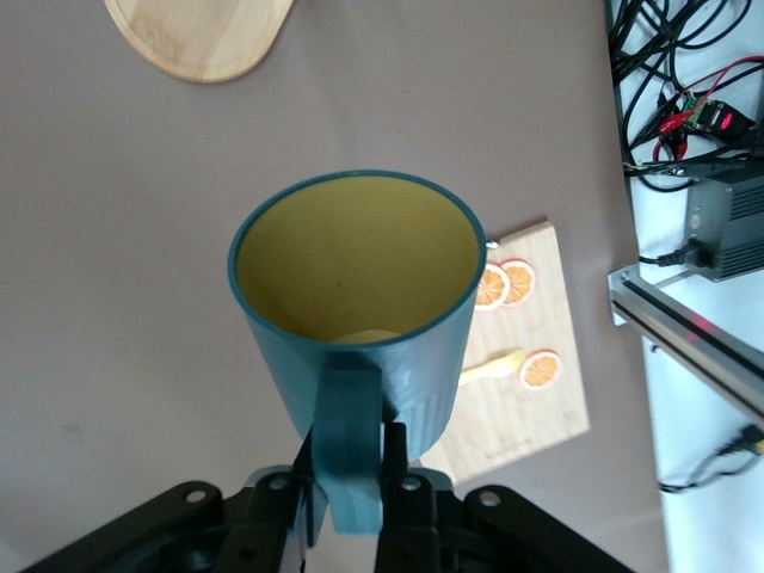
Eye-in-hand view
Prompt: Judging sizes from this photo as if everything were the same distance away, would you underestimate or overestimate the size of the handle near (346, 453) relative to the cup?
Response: overestimate

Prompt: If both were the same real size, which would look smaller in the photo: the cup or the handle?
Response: the cup

